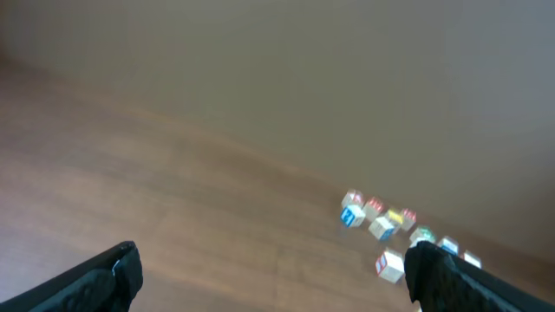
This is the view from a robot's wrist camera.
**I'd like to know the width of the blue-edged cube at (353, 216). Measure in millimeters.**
43 mm

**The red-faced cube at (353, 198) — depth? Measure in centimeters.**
57.0 cm

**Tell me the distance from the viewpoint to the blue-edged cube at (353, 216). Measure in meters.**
0.521 m

